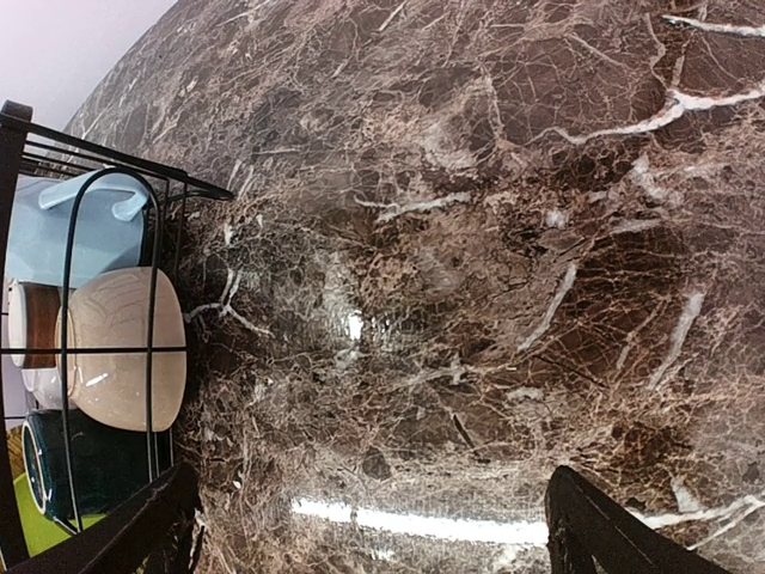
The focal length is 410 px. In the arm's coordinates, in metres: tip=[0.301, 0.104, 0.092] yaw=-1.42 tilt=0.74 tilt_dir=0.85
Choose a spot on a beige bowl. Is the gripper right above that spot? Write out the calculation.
Beige bowl: pixel (108, 307)
Where the gripper would land: (473, 426)
Gap right in the image ≈ -0.186 m
Gap up in the image ≈ 0.052 m
Image right, in the arm's axes = (cos(yaw), sin(yaw)) = (cos(-1.42), sin(-1.42)) = (0.150, -0.989)
Image up, in the arm's axes = (-sin(yaw), cos(yaw)) = (0.989, 0.150)
Move = gap right × image right + gap up × image up = -0.186 × (0.150, -0.989) + 0.052 × (0.989, 0.150) = (0.024, 0.192) m
Goal = tip + move = (0.301, 0.104) + (0.024, 0.192) = (0.325, 0.296) m
Distance to move = √(0.024² + 0.192²) = 0.193 m
Lined up (within 0.02 m)? 0.193 ≥ 0.02, so no
